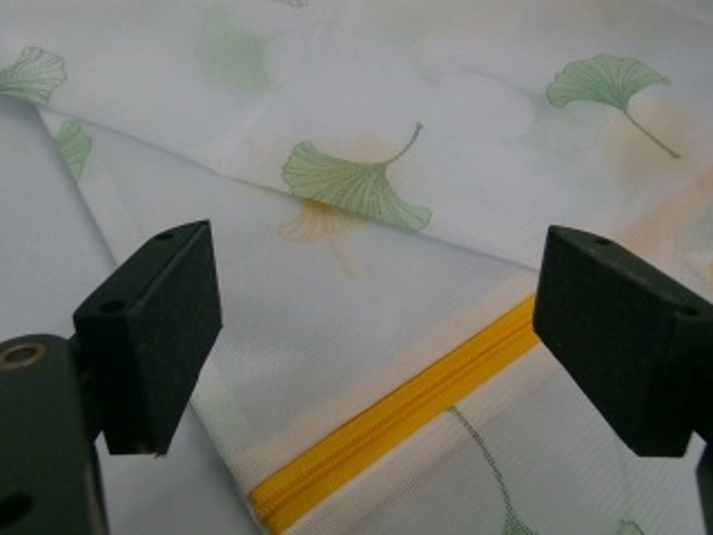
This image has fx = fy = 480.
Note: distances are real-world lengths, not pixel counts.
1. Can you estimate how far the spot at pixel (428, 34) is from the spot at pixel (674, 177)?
119 millimeters
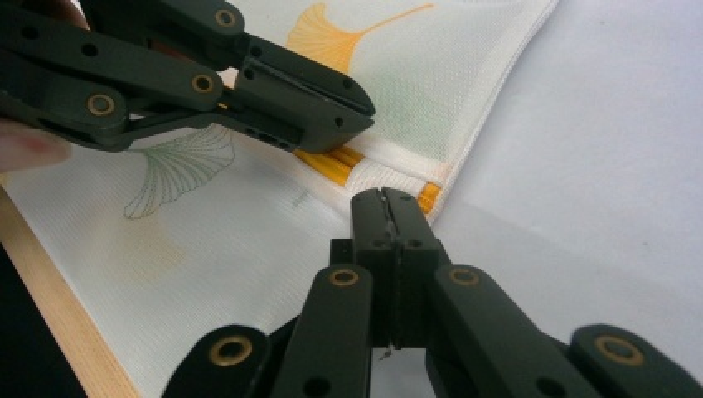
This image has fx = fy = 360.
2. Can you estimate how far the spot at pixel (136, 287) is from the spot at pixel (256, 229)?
55 millimeters
